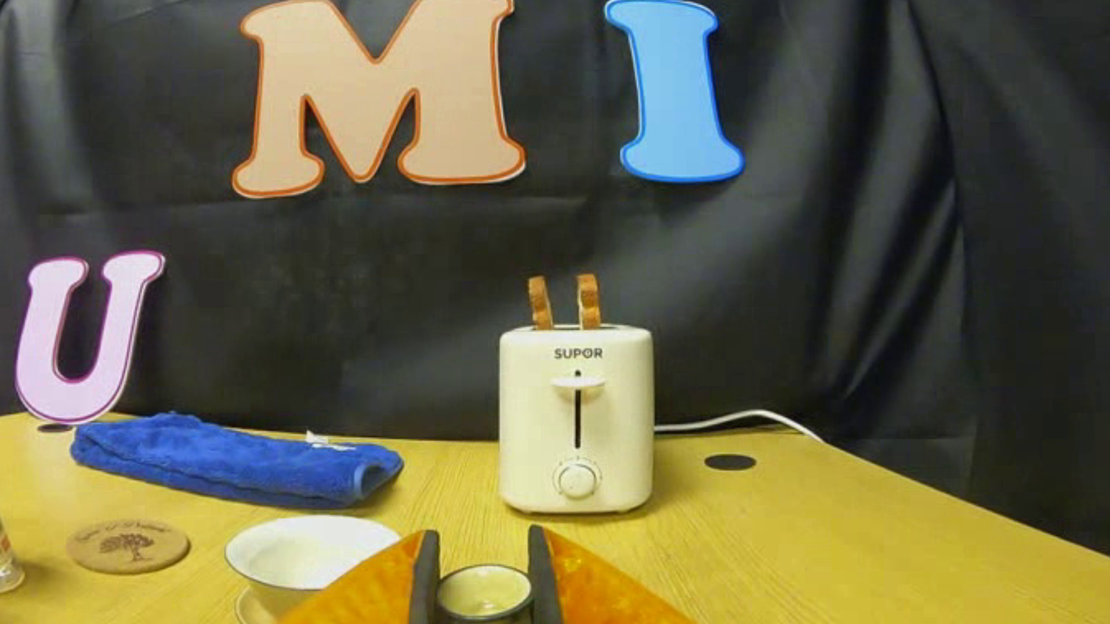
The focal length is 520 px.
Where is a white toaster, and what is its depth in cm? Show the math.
Pixel: (579, 370)
Opposite edges: (498, 419), (653, 419)
Apparent span = 653 - 498 = 155 px
Physical span ≈ 12.9 cm
Depth = focal length × physical span / apparent span = 520 × 12.9 / 155 = 43.3 cm
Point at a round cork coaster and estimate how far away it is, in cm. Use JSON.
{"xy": [117, 547], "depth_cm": 27.4}
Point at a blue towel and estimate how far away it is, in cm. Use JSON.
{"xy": [162, 448], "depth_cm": 45.2}
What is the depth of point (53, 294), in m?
0.666
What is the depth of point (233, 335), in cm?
68.8
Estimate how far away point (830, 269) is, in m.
0.581
